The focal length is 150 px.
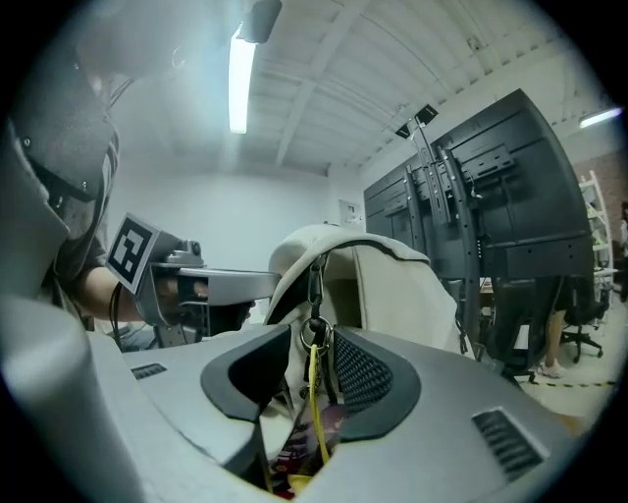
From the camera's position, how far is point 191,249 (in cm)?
15.1

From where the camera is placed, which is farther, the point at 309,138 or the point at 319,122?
the point at 309,138

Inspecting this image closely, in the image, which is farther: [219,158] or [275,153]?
[275,153]

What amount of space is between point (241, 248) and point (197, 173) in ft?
4.476

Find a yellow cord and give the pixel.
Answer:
[313, 403]

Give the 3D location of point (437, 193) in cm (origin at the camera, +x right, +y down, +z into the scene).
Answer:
(52.0, -23.7, 50.2)

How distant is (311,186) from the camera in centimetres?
242.7

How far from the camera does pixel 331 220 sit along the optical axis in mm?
2407

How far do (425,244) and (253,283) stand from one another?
70.2 centimetres

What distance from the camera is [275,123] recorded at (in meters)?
1.632

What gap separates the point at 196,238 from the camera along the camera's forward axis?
66.54 inches

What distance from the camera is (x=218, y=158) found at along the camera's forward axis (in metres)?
1.884

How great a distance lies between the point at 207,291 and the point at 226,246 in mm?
2034

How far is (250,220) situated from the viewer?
78.34 inches

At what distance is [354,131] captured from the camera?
71.45 inches

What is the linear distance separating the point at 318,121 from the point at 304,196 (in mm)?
1144

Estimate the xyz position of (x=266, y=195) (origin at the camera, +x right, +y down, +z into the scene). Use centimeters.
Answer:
(-72.6, -80.1, 211.4)

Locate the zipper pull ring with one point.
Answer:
(314, 329)

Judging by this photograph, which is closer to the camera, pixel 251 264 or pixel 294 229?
pixel 251 264
